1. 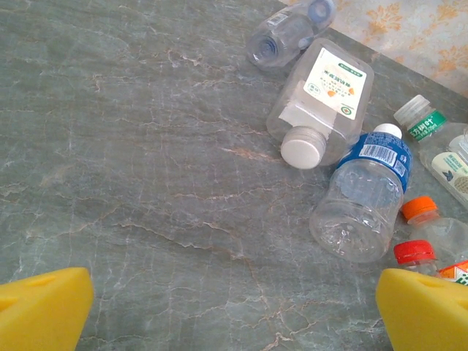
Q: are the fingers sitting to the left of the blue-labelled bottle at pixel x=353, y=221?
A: Yes.
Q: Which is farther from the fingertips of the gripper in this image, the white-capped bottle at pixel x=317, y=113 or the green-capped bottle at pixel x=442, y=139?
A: The green-capped bottle.
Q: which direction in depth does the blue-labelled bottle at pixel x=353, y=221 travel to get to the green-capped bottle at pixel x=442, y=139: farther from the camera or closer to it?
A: Farther.
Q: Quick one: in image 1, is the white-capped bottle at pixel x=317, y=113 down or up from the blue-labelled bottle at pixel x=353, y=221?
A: Up.
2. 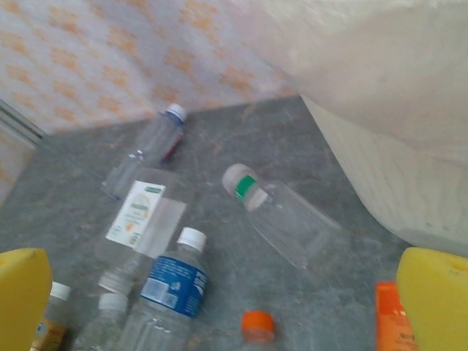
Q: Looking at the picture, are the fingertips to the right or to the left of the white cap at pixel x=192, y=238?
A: Right.
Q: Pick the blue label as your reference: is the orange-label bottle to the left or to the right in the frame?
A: Right.
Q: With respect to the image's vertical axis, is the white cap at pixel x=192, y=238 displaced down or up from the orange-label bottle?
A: Up.
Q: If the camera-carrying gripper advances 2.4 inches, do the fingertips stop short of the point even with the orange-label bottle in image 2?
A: Yes.
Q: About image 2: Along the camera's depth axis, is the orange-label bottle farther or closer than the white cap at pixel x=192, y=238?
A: Closer.
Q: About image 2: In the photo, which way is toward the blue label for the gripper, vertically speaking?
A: Down.
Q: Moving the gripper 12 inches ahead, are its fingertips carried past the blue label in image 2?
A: Yes.
